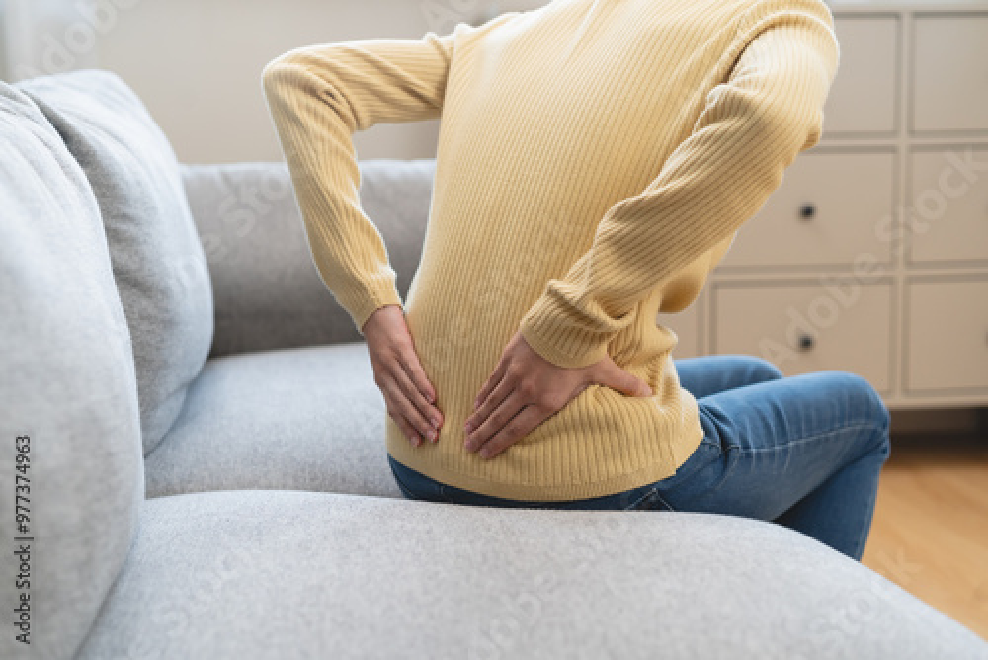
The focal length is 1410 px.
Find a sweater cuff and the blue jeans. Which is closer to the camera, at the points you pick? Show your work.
Sweater cuff: at (564, 332), depth ≈ 152.4 cm
Blue jeans: at (753, 455), depth ≈ 173.0 cm
Depths: 152.4 < 173.0
Answer: sweater cuff
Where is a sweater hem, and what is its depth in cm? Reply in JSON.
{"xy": [542, 489], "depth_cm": 160.2}
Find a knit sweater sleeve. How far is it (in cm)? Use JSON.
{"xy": [329, 153], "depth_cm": 182.6}
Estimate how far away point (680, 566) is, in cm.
139.0
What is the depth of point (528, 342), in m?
1.551
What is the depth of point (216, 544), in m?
1.436
